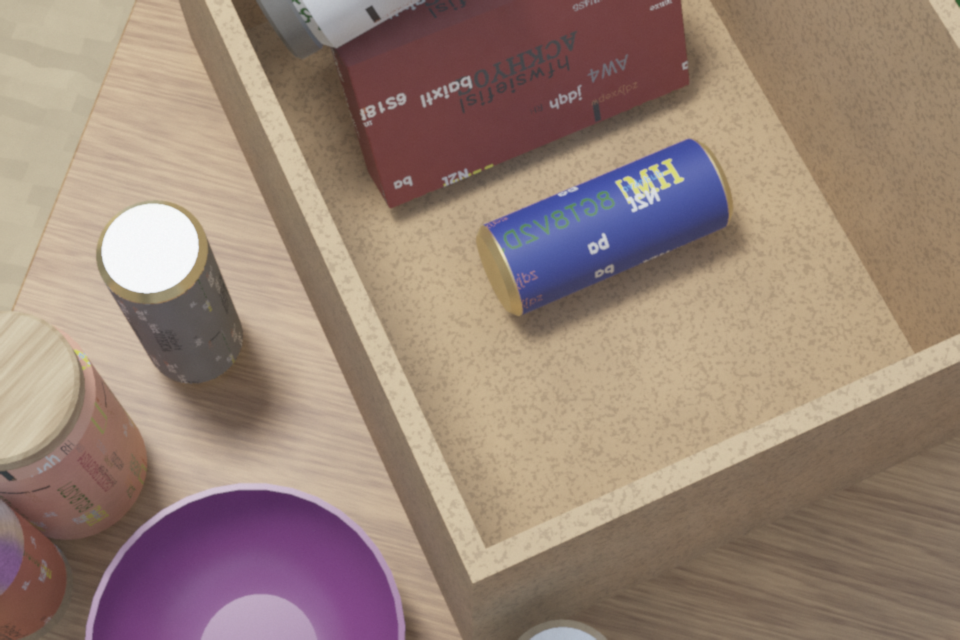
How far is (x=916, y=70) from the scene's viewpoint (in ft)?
2.44

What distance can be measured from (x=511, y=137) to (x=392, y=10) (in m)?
0.12

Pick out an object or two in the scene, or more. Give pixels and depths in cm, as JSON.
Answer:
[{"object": "box", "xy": [499, 81], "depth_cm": 86.3}]

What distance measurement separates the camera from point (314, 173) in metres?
0.92

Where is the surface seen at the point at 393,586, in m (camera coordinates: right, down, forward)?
(-0.042, 0.130, 0.783)

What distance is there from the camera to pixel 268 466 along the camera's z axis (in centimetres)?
85.9

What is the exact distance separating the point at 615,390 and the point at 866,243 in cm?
16.1

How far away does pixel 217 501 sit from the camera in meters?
0.81

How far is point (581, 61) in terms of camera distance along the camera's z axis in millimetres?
876

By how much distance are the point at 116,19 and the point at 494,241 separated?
1061 mm

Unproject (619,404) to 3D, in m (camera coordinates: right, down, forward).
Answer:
(0.076, 0.046, 0.869)

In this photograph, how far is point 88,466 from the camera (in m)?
0.76

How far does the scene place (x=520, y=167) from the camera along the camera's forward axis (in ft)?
3.01

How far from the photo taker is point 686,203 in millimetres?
856

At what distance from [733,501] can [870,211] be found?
217 mm

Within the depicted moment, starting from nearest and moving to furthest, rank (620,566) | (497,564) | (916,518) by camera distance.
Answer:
(497,564)
(620,566)
(916,518)

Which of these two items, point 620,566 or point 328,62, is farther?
point 328,62

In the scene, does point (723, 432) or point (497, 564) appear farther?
point (723, 432)
